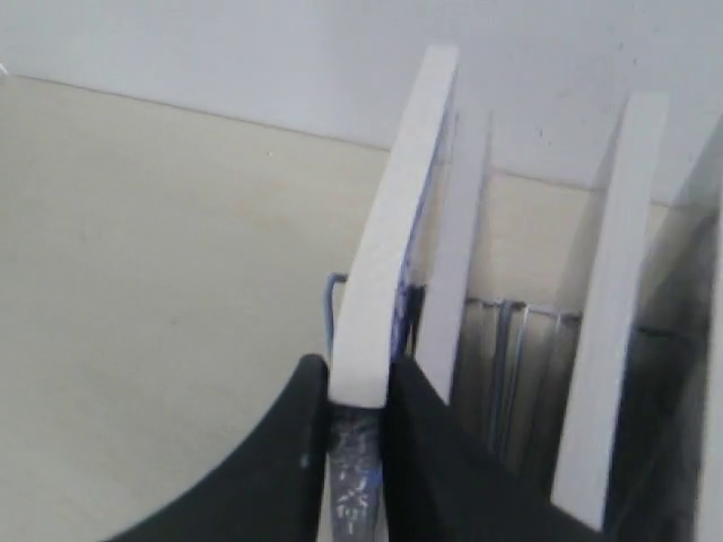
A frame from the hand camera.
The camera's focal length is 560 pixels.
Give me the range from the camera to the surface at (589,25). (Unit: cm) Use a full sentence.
In camera coordinates, the surface at (589,25) has a depth of 30.4 cm.
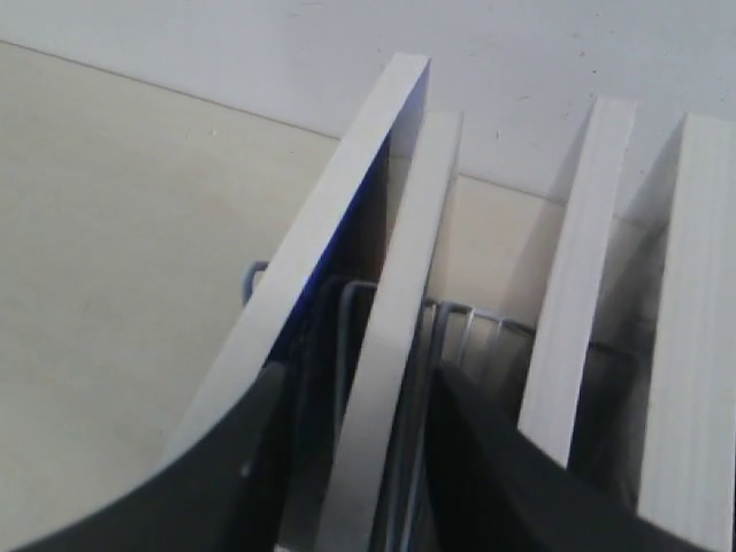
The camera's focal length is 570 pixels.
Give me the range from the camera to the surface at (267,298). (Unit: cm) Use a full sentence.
In camera coordinates, the surface at (267,298) has a depth of 12.9 cm.
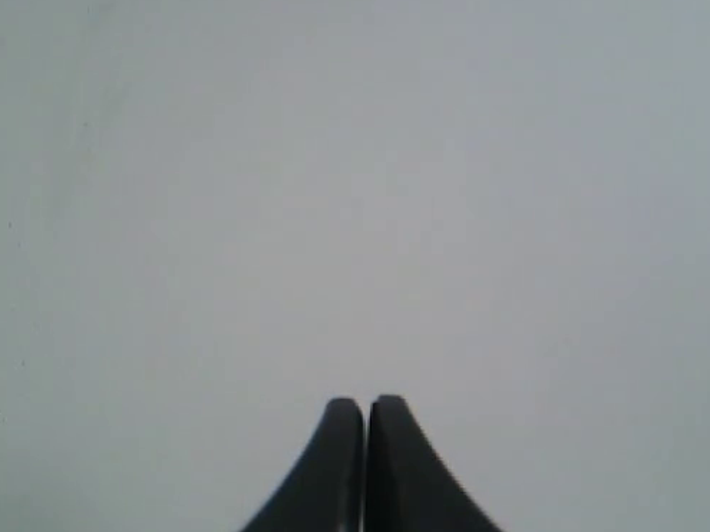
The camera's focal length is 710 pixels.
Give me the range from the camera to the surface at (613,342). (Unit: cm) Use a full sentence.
In camera coordinates, the surface at (613,342) has a depth of 33.0 cm.
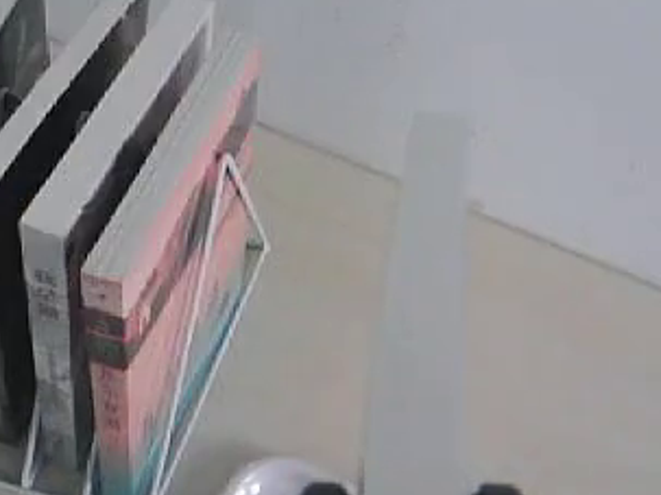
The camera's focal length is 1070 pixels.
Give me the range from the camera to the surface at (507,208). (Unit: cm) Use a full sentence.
In camera coordinates, the surface at (507,208) has a depth of 69.5 cm.
